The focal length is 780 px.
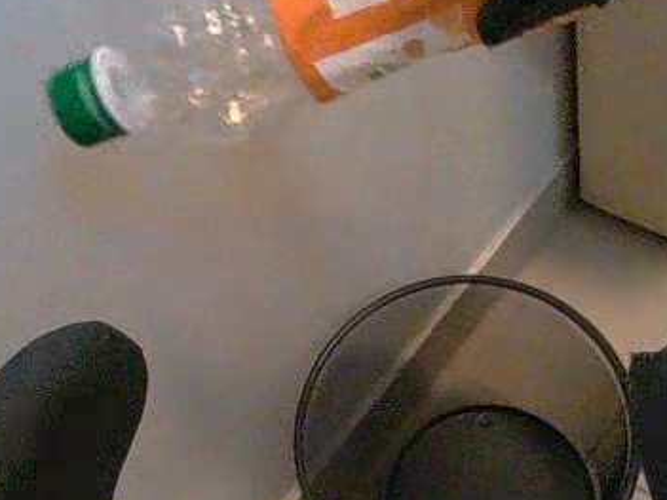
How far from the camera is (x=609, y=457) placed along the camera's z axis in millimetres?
731

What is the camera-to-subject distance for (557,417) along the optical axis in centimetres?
78.0

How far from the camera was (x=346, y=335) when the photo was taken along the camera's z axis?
667 millimetres

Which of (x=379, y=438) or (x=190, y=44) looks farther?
(x=379, y=438)

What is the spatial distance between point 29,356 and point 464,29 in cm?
19.3

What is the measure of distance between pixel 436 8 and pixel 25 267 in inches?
9.84

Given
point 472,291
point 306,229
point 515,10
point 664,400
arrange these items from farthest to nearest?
point 472,291, point 306,229, point 515,10, point 664,400

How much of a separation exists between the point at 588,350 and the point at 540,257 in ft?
0.803

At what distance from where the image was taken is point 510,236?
87.2cm

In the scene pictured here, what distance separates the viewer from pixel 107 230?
16.44 inches

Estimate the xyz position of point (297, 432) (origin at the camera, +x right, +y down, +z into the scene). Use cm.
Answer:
(-3.0, 15.3, 64.4)

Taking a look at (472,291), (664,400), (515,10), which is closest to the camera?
(664,400)

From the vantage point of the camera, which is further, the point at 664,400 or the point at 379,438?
the point at 379,438

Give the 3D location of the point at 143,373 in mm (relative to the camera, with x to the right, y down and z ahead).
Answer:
(-25, 16, 102)

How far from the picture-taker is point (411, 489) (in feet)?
2.629

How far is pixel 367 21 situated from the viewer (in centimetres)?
24.5

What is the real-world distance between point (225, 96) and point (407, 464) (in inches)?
24.21

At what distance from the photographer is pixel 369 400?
2.563 ft

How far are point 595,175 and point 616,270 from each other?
0.109 meters

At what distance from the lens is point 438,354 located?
0.812m

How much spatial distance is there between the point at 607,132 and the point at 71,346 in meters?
0.807

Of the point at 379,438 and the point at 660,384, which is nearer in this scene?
the point at 660,384

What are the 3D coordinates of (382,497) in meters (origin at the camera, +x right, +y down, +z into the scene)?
(0.052, 0.259, 0.802)
